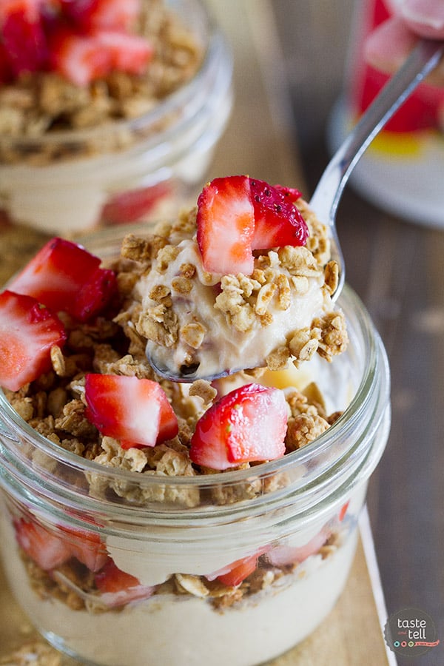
Seen from the camera, the chopped strawberry at (246, 222) lies at a depth of 28.6 cm.
Side to side, the width of the chopped strawberry at (246, 222) is about 2.1 cm.
